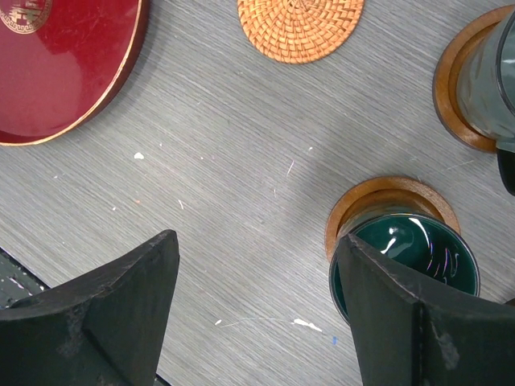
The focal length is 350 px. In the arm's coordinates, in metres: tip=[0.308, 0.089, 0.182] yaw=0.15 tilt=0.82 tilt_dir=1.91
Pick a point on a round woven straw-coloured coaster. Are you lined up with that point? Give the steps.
Round woven straw-coloured coaster: at (295, 30)
Spot straight below the gripper: (298, 203)
Gap right in the picture ~ -0.002 m
Gap up in the picture ~ 0.149 m
Picture right, in the arm's axes = (cos(yaw), sin(yaw)) = (cos(0.15), sin(0.15)) = (0.989, 0.149)
Picture up, in the arm's axes = (-sin(yaw), cos(yaw)) = (-0.149, 0.989)
Move = gap right * picture right + gap up * picture up = -0.002 * (0.989, 0.149) + 0.149 * (-0.149, 0.989) = (-0.024, 0.147) m
Goal = tip + move = (0.308, 0.089) + (-0.024, 0.147) = (0.284, 0.236) m
Length of the move = sqrt((-0.024)**2 + 0.147**2) = 0.149 m
Lined up (within 0.02 m)? 0.149 >= 0.02, so no
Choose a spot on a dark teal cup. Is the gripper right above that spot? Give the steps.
Dark teal cup: at (412, 237)
Spot straight below the gripper: (298, 203)
Gap right in the picture ~ 0.093 m
Gap up in the picture ~ -0.024 m
Picture right, in the arm's axes = (cos(yaw), sin(yaw)) = (cos(0.15), sin(0.15)) = (0.989, 0.149)
Picture up, in the arm's axes = (-sin(yaw), cos(yaw)) = (-0.149, 0.989)
Move = gap right * picture right + gap up * picture up = 0.093 * (0.989, 0.149) + (-0.024) * (-0.149, 0.989) = (0.096, -0.010) m
Goal = tip + move = (0.308, 0.089) + (0.096, -0.010) = (0.404, 0.079) m
Length of the move = sqrt(0.096**2 + (-0.010)**2) = 0.097 m
Lined up (within 0.02 m)? 0.097 >= 0.02, so no
